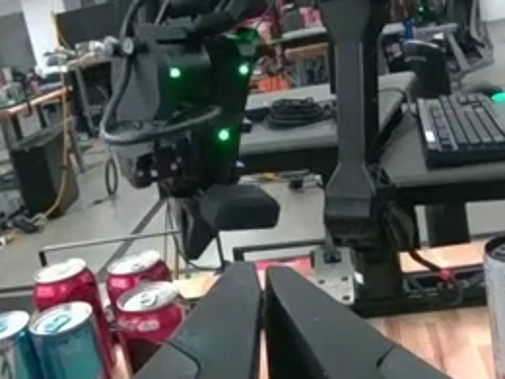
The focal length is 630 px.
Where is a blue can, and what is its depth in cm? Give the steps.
Location: (63, 329)
Opposite edges: (43, 369), (99, 353)
Apparent span = sqrt((99 - 43)^2 + (369 - 353)^2) = 58 px
True span: about 4.5 cm
Distance from the camera = focal length * true span / apparent span = 630 * 4.5 / 58 = 48.9 cm
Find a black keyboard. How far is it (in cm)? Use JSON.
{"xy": [467, 138], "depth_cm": 106.6}
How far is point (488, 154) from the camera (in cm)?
100.5
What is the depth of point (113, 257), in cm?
364.0
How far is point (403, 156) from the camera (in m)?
1.121
